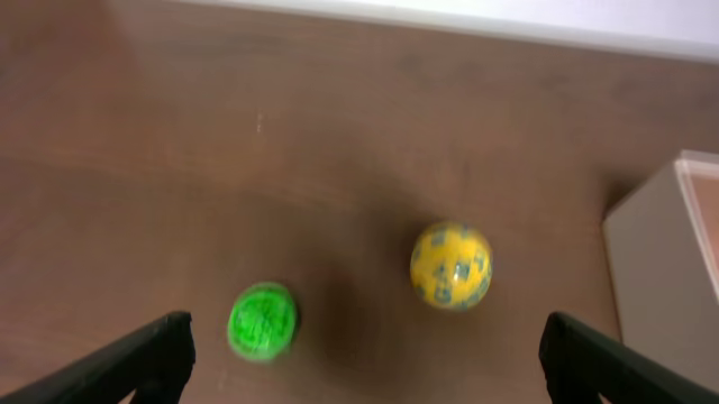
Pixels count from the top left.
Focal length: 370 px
(1) If the yellow lettered ball and the green disc traded places, would the green disc then be on the right or left of the yellow lettered ball in the photo?
Solution: Right
(2) Suppose something hits the green disc on the side next to the yellow lettered ball. Does the green disc move right or left in the image?
Solution: Left
